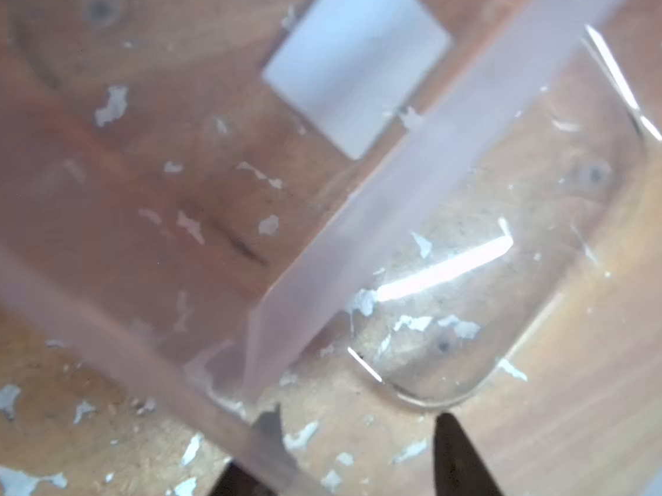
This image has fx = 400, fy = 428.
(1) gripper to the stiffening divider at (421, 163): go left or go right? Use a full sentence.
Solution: Relative to the gripper, the stiffening divider at (421, 163) is on the right.
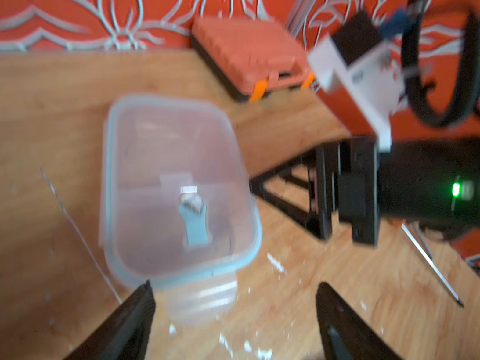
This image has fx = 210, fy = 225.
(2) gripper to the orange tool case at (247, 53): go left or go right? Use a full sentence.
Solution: Relative to the gripper, the orange tool case at (247, 53) is on the right.
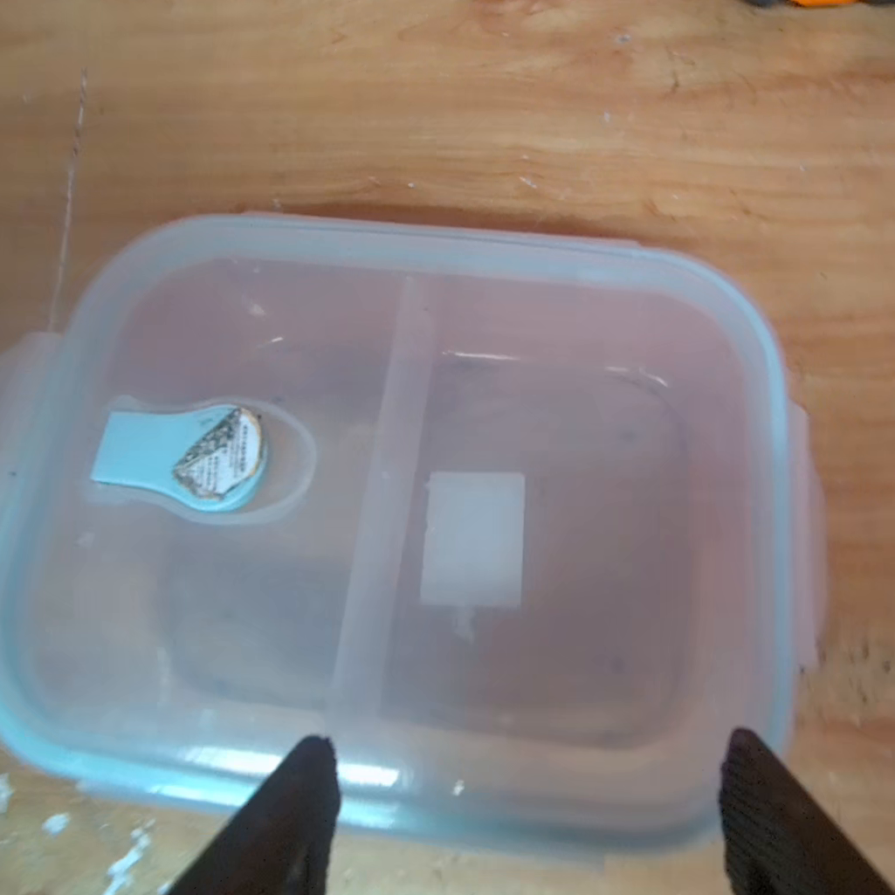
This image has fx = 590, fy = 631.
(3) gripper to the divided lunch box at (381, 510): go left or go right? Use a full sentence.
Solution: Relative to the gripper, the divided lunch box at (381, 510) is on the left.
